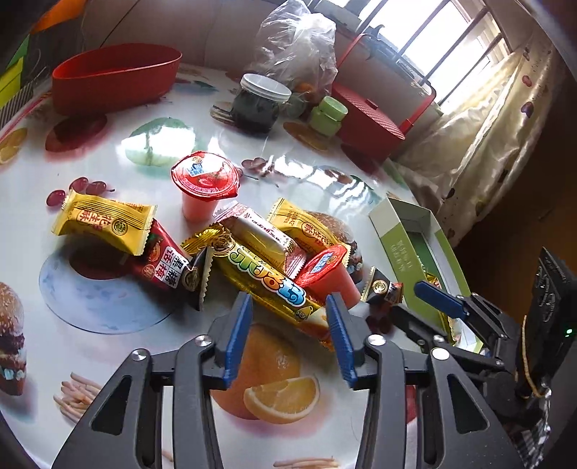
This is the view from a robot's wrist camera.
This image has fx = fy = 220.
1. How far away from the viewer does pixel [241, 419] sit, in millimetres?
102 millimetres
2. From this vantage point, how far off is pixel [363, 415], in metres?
0.13 metres
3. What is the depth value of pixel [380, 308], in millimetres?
199 millimetres
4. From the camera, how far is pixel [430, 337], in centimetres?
13 centimetres
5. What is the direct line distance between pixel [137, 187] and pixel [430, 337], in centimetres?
25 centimetres
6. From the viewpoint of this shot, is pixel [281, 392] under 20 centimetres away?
yes
